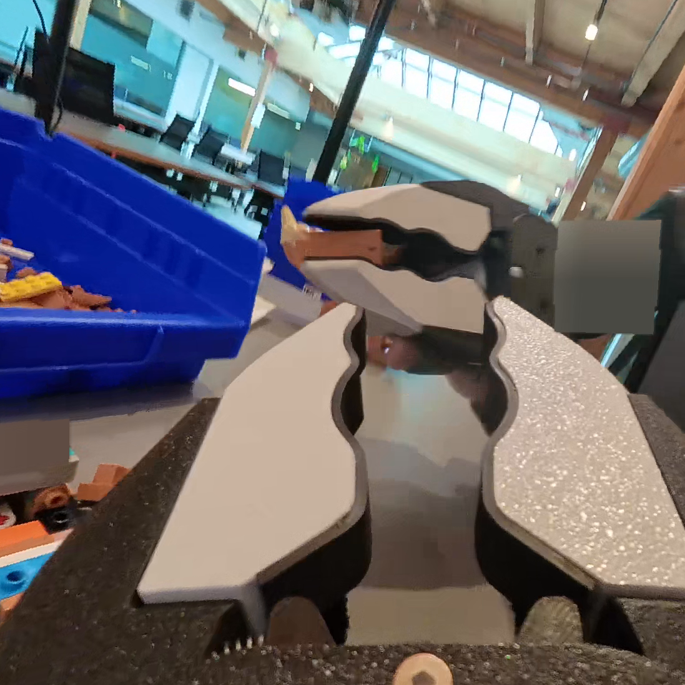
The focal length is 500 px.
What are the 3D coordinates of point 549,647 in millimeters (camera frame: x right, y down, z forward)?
(22, 32, 50)

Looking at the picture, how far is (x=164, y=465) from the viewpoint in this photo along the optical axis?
86 millimetres

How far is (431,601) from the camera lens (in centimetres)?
23.1

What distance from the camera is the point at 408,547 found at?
10.39 inches

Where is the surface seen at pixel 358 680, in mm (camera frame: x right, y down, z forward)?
(2, 34, 50)

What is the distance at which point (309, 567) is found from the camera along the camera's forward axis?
69 millimetres

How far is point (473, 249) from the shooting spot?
0.236 m

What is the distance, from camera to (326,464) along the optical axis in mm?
81

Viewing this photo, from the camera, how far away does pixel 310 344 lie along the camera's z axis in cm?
11.1

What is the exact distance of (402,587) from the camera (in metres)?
0.234

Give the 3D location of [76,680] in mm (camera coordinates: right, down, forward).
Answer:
(-27, 36, 60)

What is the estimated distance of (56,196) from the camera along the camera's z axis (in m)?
0.457
